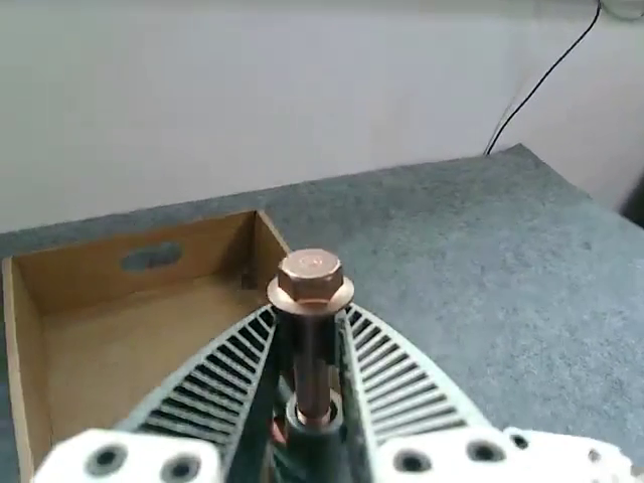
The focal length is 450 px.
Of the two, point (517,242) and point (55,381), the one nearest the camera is point (55,381).
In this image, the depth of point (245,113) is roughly 44.7 cm.
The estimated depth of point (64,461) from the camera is 6.9 cm.
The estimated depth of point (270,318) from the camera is 12.0 cm.
